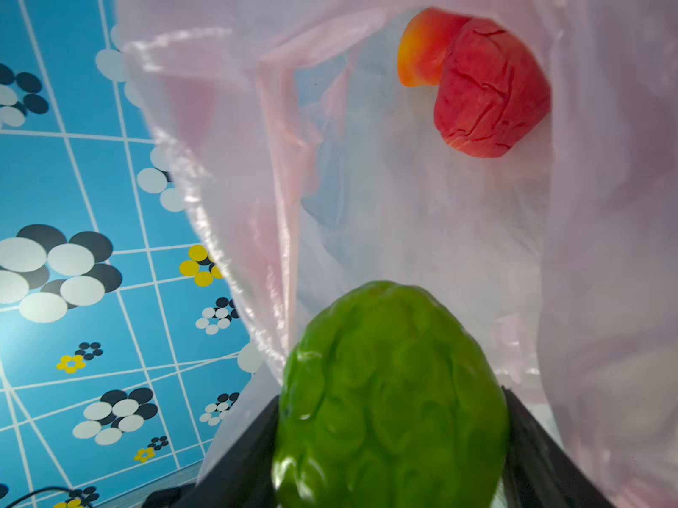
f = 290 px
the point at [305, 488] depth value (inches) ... 3
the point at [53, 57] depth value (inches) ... 16
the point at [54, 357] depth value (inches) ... 21
